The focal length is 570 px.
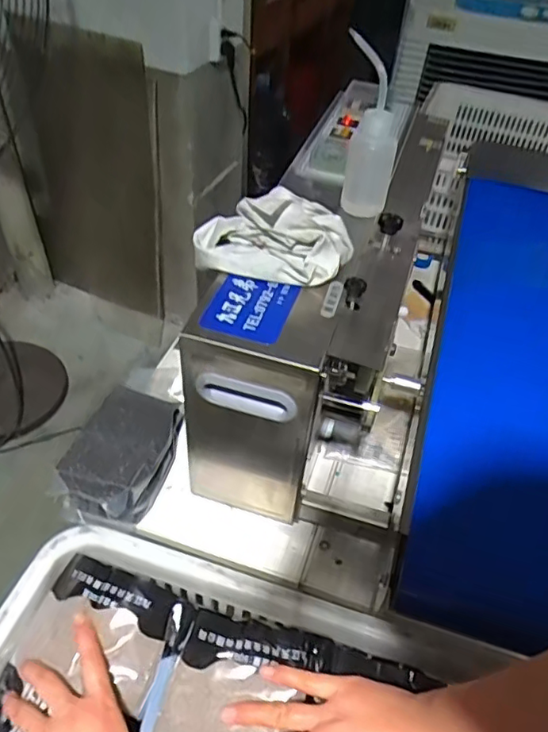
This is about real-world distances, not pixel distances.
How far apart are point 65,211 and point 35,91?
1.246 feet

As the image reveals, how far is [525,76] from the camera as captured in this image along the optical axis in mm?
1906

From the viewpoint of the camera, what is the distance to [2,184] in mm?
1756

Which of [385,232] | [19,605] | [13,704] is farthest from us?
[385,232]

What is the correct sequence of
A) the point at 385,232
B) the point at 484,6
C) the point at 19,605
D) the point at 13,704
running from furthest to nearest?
the point at 484,6, the point at 385,232, the point at 19,605, the point at 13,704

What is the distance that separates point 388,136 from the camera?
0.61 meters

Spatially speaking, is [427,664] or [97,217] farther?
[97,217]

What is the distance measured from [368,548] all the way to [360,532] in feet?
0.07

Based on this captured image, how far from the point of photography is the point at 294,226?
1.835 ft

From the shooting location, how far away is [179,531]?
0.67 m

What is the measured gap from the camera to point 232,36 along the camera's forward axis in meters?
1.43

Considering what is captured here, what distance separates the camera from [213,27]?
1.38 meters

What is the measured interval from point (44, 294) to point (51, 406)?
1.768 feet

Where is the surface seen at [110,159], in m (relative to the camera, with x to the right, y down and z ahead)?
(-0.460, -0.577, 1.641)

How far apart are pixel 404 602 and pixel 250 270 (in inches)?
13.37

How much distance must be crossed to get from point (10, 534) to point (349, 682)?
1270mm

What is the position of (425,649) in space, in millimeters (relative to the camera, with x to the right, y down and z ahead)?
(135, 252, 490)

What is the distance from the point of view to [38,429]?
64.43 inches

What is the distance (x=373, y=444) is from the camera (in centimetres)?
75.2

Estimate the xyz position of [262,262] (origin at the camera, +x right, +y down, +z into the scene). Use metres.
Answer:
(-0.012, -0.099, 0.559)

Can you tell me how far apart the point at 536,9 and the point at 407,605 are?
1901mm

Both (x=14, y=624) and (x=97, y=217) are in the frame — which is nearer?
(x=14, y=624)
